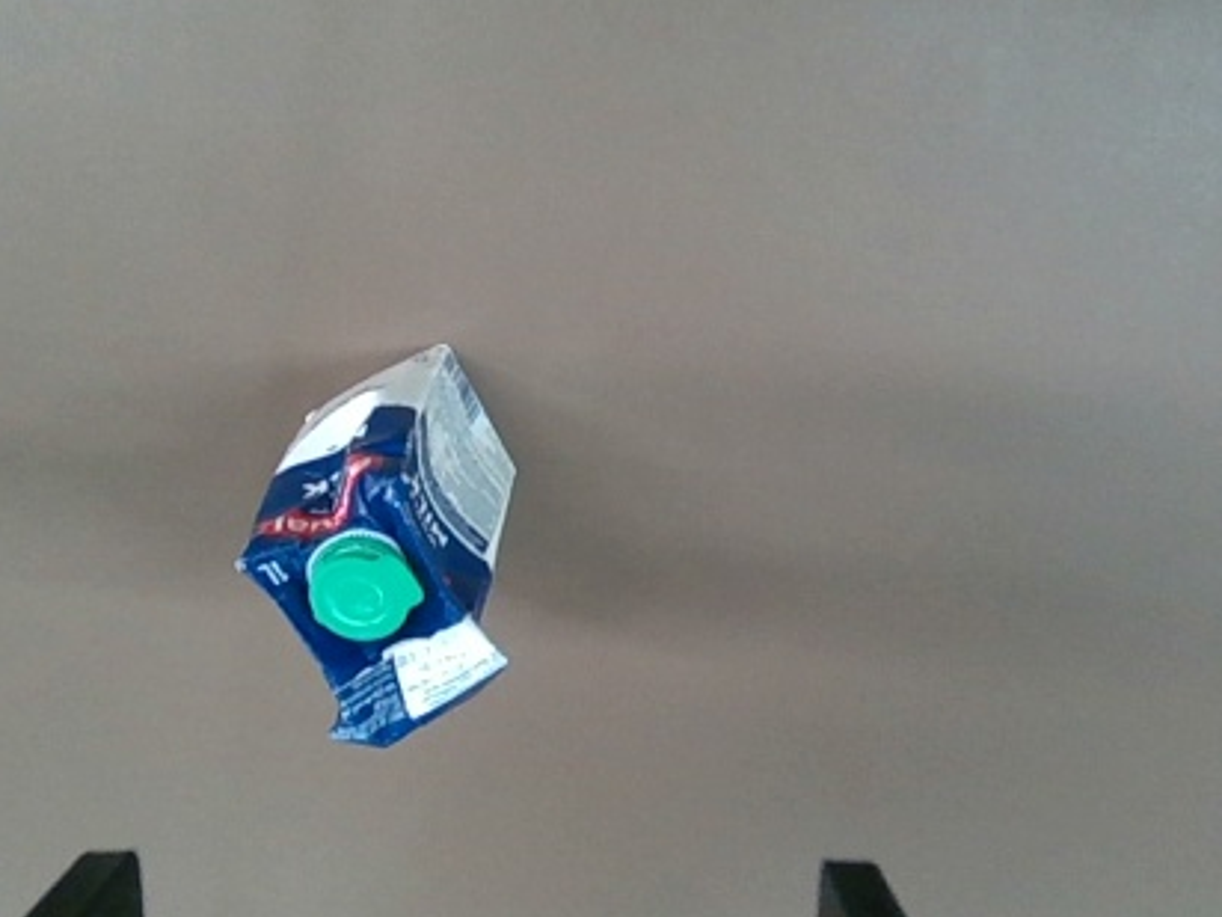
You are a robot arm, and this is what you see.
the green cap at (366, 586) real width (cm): 3.4
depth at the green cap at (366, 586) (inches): 14.1
